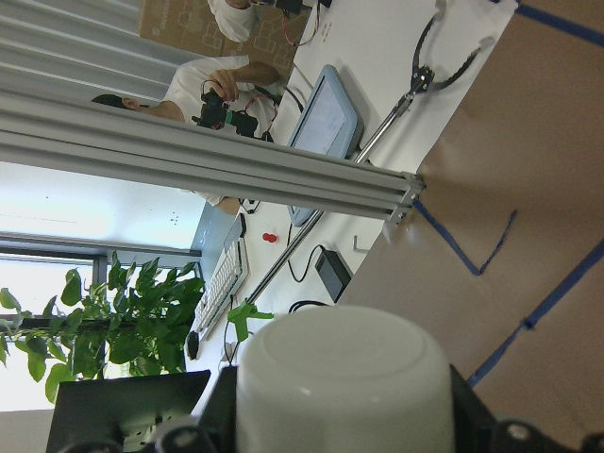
In the actual world, the spot at (159, 392) is how far from the spot at (520, 406)? Say it as you would aloud.
Answer: Eighty-one centimetres.
How much more distant than the spot at (553, 80) is the spot at (278, 112)? Say it as you would aloud.
Answer: Seventy-six centimetres.
which is deeper the spot at (520, 406) or the spot at (31, 58)
Answer: The spot at (31, 58).
Now find how far the spot at (380, 305) is from the spot at (31, 58). Say it as you would aloud.
Answer: Three hundred sixteen centimetres.
how far behind the spot at (380, 305), depth-wise, is the spot at (159, 392)? Say it as you would aloud.
Answer: Thirty-eight centimetres.
How far does the camera sit from the spot at (73, 74)? Say it as you would aloud.
Answer: Two hundred ninety-eight centimetres.
